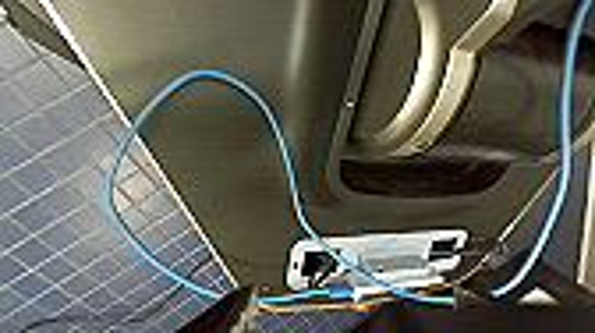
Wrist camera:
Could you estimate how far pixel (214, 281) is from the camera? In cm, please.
69.6
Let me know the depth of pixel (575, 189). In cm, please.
108.5
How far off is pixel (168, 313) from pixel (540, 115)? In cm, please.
74.1
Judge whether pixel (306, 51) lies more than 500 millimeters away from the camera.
no
